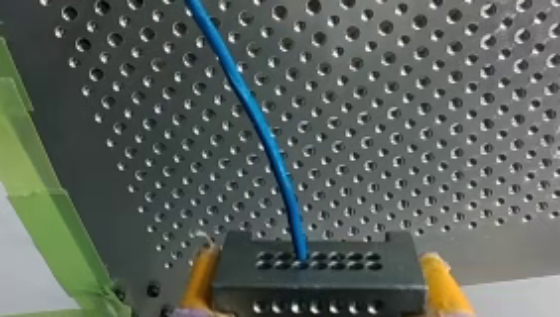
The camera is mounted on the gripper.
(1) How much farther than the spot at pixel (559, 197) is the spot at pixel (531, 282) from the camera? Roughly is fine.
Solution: 5 inches
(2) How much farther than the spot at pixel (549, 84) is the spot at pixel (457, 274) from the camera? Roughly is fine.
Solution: 4 inches
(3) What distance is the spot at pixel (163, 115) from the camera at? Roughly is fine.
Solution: 15 inches
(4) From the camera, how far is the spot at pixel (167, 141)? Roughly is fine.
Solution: 16 inches
